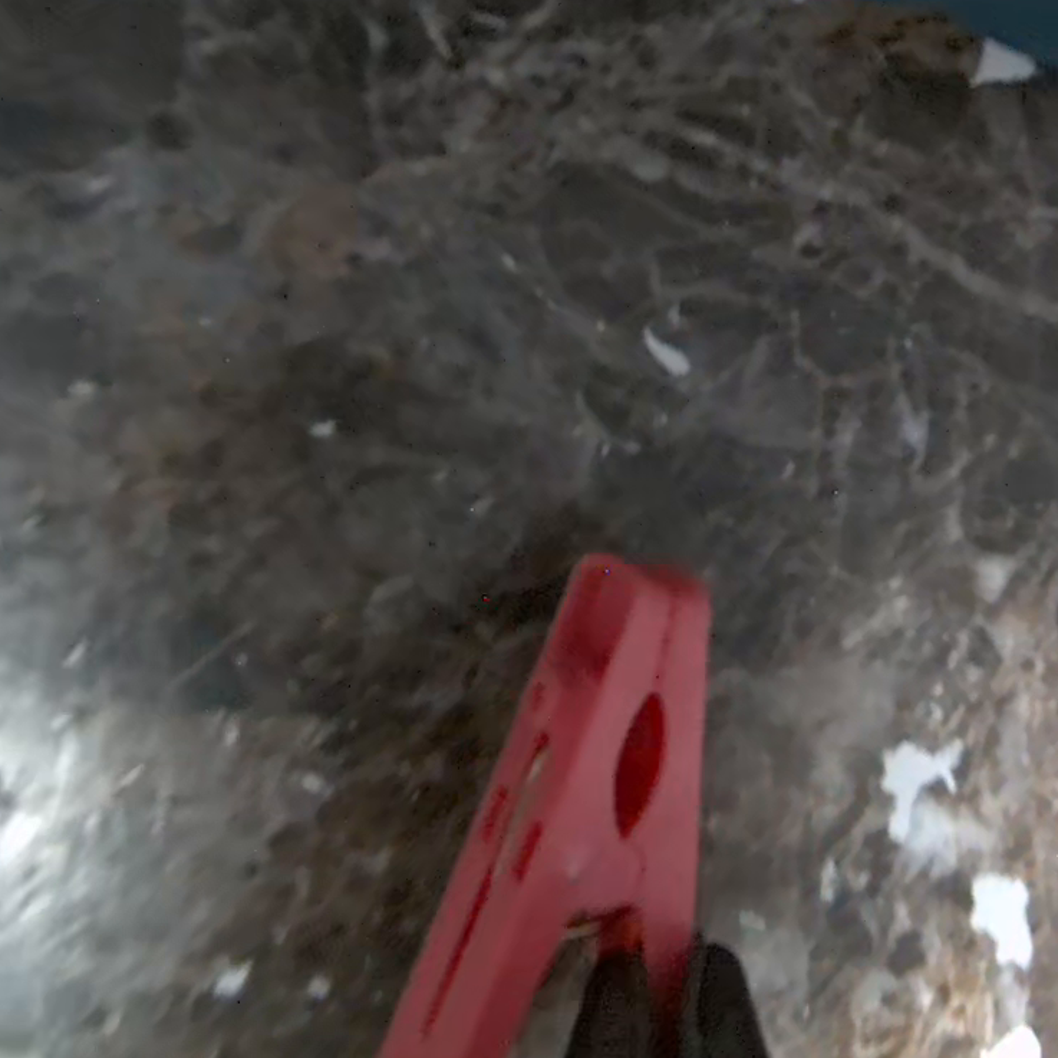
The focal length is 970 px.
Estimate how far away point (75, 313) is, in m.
0.085
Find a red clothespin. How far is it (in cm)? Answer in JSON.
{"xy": [579, 849], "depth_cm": 8.2}
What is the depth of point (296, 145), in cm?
8.9
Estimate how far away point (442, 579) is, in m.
0.098
